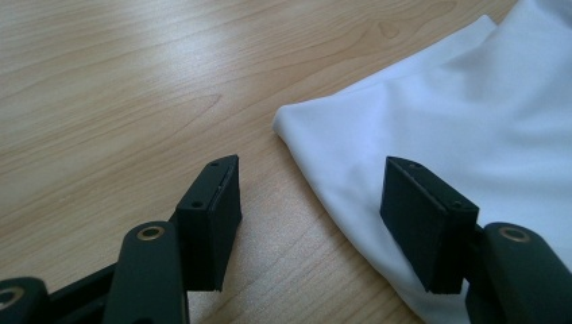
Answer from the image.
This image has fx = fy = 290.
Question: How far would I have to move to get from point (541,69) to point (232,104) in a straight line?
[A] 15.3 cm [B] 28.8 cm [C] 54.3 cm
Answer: A

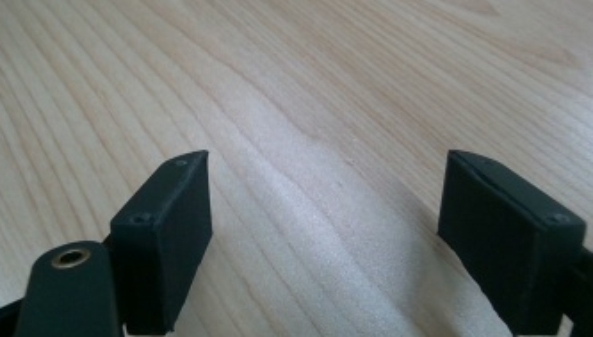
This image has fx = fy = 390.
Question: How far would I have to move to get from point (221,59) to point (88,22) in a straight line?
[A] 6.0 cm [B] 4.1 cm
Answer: A

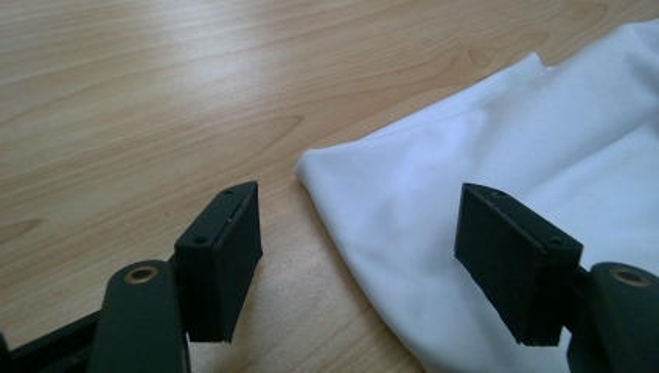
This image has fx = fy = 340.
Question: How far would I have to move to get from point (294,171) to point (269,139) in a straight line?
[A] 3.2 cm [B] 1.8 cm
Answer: B

